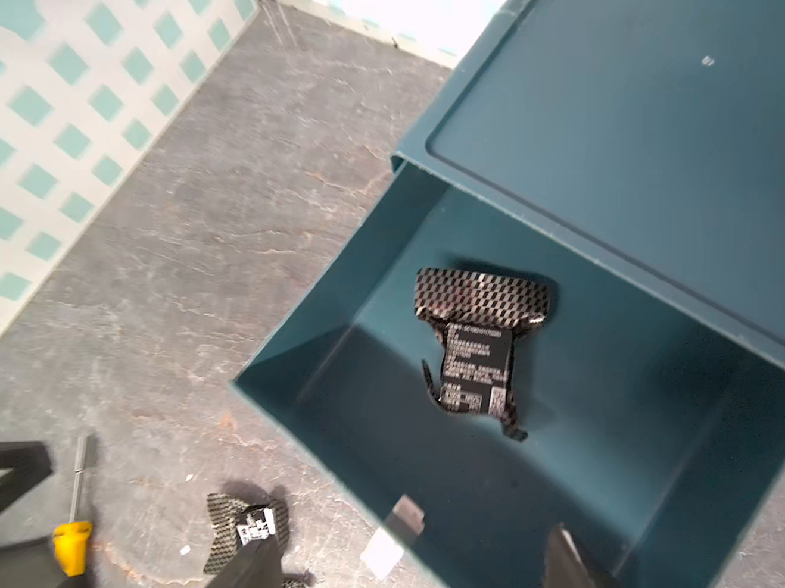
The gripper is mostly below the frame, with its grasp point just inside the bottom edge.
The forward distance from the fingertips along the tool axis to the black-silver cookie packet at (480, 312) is 13 centimetres.
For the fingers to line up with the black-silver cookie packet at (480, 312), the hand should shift 4 centimetres to the right.
